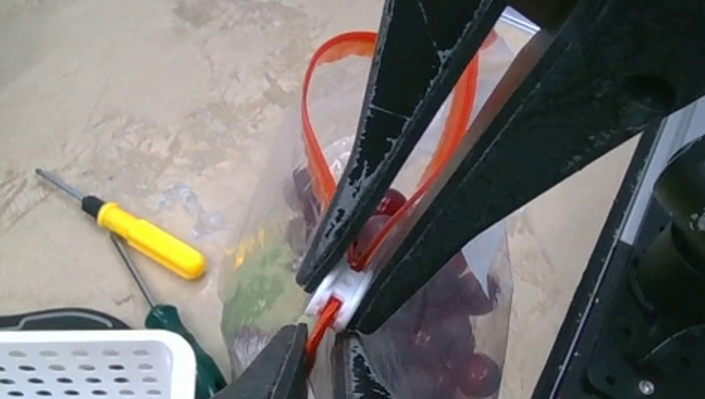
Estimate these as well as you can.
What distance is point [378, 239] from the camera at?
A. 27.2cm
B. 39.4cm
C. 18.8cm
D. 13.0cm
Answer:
D. 13.0cm
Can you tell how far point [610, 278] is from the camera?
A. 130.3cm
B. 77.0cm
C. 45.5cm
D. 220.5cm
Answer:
C. 45.5cm
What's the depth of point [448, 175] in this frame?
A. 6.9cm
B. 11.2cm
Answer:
B. 11.2cm
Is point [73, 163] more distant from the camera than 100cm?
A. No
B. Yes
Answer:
A. No
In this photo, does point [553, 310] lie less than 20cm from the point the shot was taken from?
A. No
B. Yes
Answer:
A. No
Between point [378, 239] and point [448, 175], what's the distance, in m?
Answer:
0.024m.
